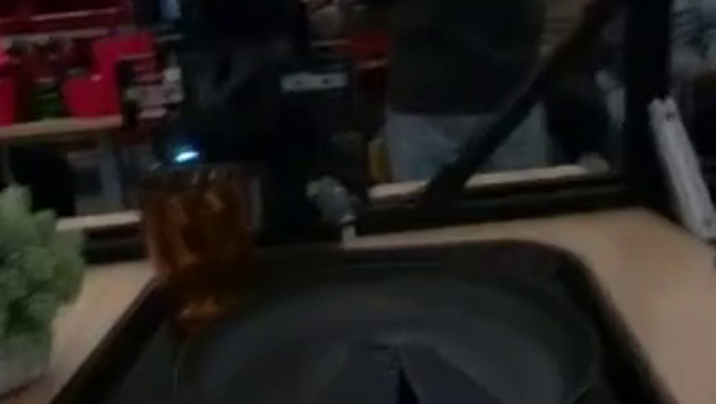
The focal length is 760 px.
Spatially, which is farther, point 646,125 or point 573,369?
point 646,125

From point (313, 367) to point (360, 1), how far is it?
1216mm

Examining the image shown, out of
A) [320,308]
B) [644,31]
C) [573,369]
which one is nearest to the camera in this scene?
[573,369]

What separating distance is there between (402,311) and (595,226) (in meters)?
0.259

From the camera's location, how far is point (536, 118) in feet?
2.401

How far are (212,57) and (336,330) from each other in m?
0.218

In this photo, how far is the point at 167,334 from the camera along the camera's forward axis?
0.561 m

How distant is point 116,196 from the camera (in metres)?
2.473

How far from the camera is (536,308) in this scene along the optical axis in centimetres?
51.0

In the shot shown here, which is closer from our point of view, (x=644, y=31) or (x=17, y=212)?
(x=17, y=212)

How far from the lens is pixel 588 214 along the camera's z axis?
76.0cm

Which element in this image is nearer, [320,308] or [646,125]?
[320,308]

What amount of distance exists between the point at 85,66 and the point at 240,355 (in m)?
1.874

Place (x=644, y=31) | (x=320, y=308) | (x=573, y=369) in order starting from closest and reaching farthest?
(x=573, y=369) < (x=320, y=308) < (x=644, y=31)

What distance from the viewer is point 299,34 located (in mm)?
589

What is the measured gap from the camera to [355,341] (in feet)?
1.698

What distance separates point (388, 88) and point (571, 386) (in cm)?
126.9

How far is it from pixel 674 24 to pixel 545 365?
40.2cm

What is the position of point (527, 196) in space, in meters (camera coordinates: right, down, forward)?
(0.171, -0.005, 0.782)

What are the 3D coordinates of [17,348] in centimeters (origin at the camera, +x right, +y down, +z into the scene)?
(-21.8, 9.4, 47.3)

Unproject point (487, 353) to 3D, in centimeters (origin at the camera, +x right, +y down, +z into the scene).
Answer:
(8.4, 9.9, 49.3)

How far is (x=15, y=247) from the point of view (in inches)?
18.40

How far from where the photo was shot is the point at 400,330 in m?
0.536
